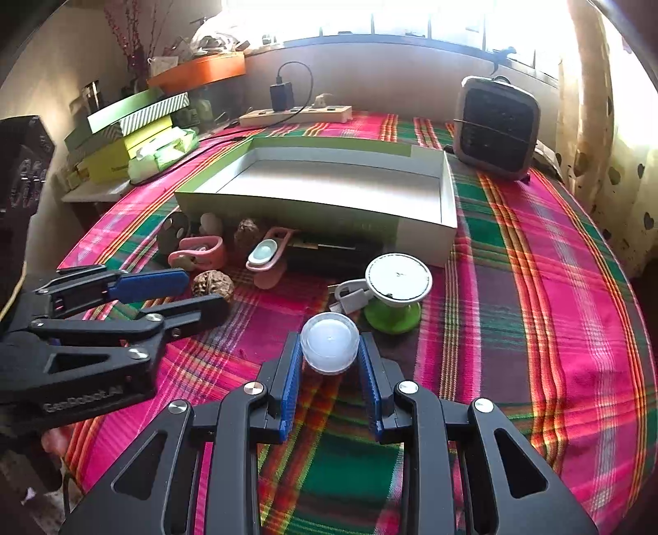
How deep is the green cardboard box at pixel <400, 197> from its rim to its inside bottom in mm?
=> 35 millimetres
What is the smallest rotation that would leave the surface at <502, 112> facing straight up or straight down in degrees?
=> 83 deg
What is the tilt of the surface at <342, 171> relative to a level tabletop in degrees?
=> 2 deg
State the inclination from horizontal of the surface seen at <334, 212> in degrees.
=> 88 deg
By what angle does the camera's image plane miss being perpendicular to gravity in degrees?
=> 44 deg
